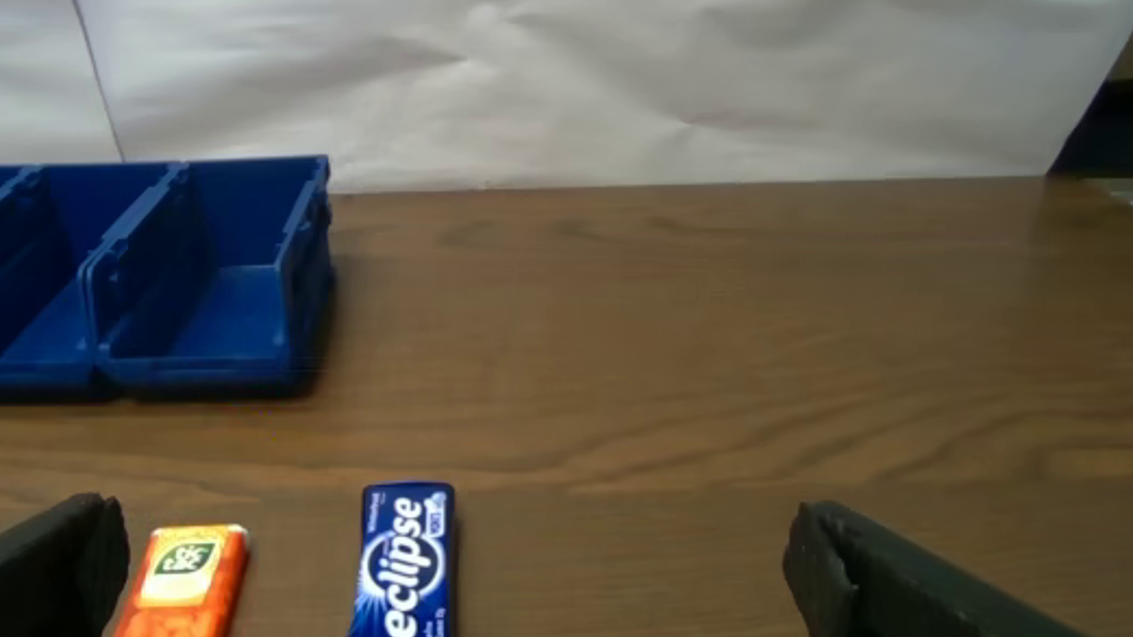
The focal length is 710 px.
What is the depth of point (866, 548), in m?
0.08
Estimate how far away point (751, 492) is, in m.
0.32
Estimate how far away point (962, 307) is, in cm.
44.2
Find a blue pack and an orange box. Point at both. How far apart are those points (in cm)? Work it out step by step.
Blue pack: pixel (403, 620), depth: about 24.4 cm
Orange box: pixel (179, 605), depth: about 25.8 cm
Offset in the image plane: about 8.3 cm
Depth offset = 25.8 - 24.4 = 1.4 cm
Distance = sqrt(offset in the image plane^2 + depth offset^2) = sqrt(8.3^2 + 1.4^2) = 8.4 cm
